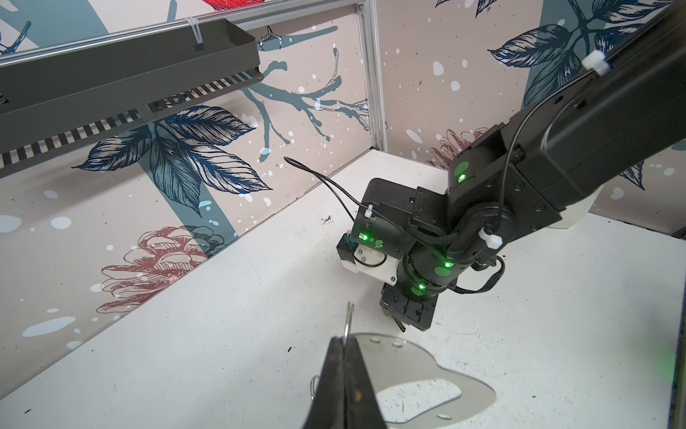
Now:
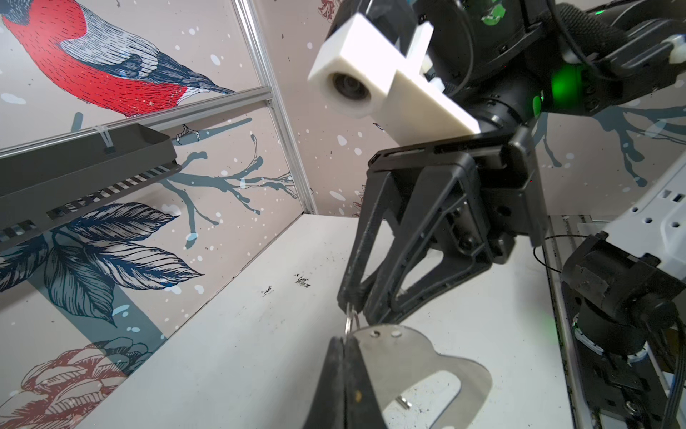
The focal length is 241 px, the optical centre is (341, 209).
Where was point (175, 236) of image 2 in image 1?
[251, 148]
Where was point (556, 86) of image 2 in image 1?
moved
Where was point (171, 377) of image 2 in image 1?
[240, 270]
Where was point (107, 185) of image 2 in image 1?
[197, 85]
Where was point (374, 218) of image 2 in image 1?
moved
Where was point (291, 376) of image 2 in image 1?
[340, 305]
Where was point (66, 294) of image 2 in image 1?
[166, 181]
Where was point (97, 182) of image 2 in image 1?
[188, 80]
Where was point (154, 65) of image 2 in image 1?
out of view
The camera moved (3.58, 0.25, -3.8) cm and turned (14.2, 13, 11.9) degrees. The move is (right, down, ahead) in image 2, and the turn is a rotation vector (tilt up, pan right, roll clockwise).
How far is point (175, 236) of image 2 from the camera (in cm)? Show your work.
Same point in image 1: (251, 148)
Lens distortion: small
Without the rotation = (251, 148) rotated by (-14.2, -13, -11.9) degrees = (179, 233)
Disparity in x = 179 - 175 = 4 px, too small to triangulate
Depth by eye ≈ 60.2 cm
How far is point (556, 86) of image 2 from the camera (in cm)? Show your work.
Same point in image 1: it moved, so can't triangulate
Depth by eye ≈ 17.0 cm
